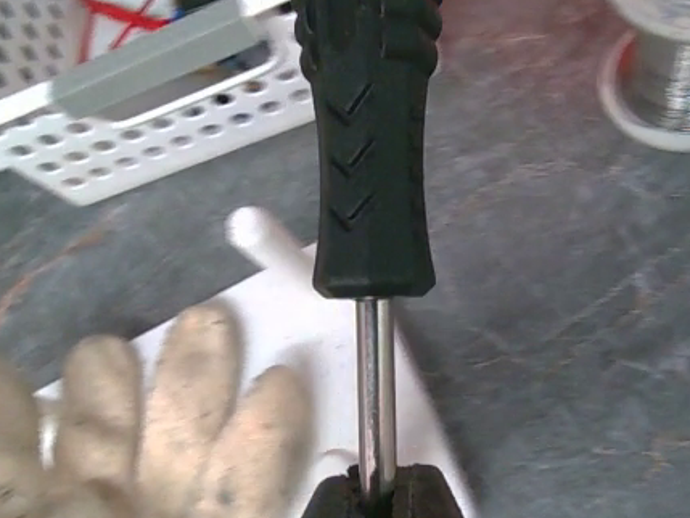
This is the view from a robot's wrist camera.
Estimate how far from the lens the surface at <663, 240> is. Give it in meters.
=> 0.217 m
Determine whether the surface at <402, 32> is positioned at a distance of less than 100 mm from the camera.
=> Yes
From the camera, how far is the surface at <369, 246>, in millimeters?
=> 80 mm
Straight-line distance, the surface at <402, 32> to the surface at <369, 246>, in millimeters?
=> 28 mm
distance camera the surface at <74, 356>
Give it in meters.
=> 0.250 m
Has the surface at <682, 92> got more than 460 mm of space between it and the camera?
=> No
